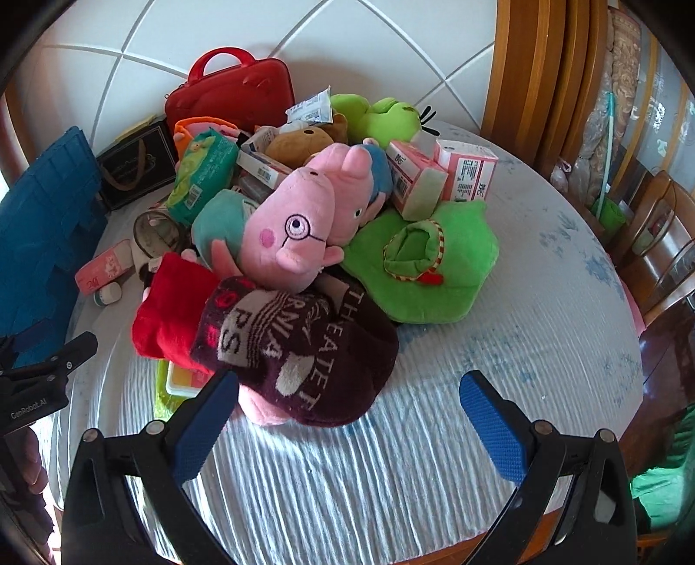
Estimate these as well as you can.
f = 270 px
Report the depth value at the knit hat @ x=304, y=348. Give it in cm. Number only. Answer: 19.3
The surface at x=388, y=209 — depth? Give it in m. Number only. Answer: 0.391
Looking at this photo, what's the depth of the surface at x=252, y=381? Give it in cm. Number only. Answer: 18.0
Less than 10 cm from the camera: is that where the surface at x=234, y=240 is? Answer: no
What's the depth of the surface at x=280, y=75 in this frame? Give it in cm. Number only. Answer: 41.3
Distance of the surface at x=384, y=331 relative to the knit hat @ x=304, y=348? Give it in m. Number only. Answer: 0.104
